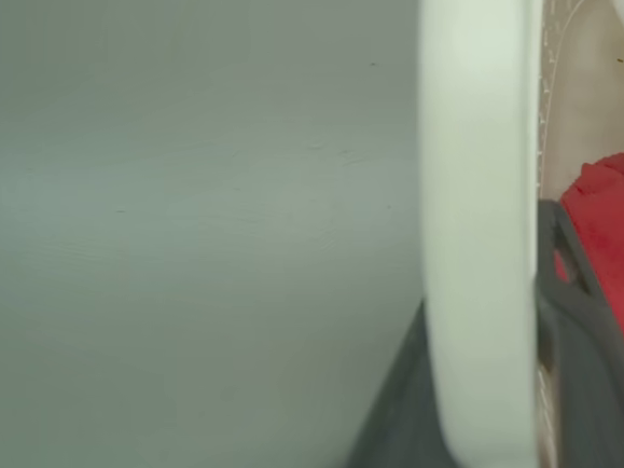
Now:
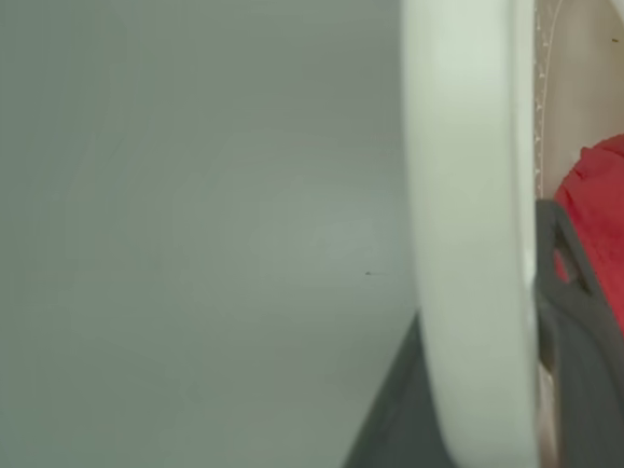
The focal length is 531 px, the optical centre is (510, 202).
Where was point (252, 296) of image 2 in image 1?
out of view
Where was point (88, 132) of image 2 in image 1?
out of view
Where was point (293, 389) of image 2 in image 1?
[367, 42]
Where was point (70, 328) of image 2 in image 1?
[240, 0]
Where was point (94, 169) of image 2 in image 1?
out of view
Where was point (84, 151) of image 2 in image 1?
out of view
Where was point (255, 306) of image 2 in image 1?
out of view
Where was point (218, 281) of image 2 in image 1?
out of view
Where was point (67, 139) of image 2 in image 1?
out of view
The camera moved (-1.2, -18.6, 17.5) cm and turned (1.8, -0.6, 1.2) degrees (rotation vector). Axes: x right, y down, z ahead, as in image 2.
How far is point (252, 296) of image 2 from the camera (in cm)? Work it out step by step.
In image 1: out of view, so can't triangulate
Depth by eye ≈ 22.8 cm
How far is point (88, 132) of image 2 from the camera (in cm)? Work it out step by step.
In image 1: out of view, so can't triangulate
Depth by eye ≈ 22.6 cm
